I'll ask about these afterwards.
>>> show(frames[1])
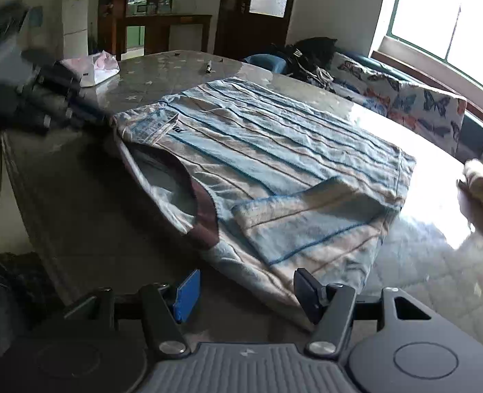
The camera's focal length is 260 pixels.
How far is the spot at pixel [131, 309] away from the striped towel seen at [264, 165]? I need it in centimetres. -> 24.1cm.
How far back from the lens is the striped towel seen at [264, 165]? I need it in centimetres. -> 29.8cm.
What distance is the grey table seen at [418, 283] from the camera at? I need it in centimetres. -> 19.6cm.
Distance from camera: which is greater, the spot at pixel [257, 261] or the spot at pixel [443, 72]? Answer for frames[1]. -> The spot at pixel [443, 72].
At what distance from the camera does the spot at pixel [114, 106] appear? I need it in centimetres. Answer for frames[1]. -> 39.4cm.
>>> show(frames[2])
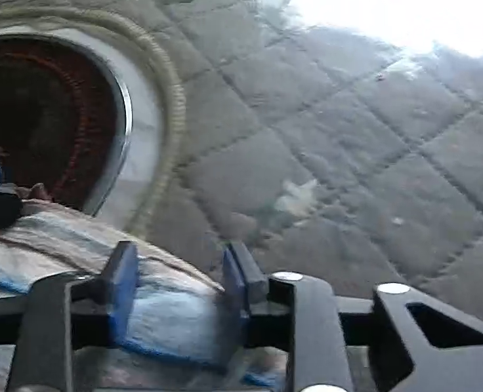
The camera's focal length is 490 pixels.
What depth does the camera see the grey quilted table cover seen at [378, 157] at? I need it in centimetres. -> 22.9cm.
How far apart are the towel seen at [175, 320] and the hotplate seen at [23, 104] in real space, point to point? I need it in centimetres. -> 19.4cm.
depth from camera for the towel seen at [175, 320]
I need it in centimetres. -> 13.7cm.
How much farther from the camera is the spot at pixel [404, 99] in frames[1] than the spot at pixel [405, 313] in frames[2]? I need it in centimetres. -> 140.0cm.
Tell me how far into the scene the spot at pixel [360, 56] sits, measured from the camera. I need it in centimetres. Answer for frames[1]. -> 169.4cm.
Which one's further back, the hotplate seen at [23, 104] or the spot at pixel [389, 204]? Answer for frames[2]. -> The hotplate seen at [23, 104].
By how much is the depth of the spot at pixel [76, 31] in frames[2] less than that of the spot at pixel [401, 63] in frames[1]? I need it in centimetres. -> 139.5cm.
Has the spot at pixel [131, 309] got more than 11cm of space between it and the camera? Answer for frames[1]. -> No.
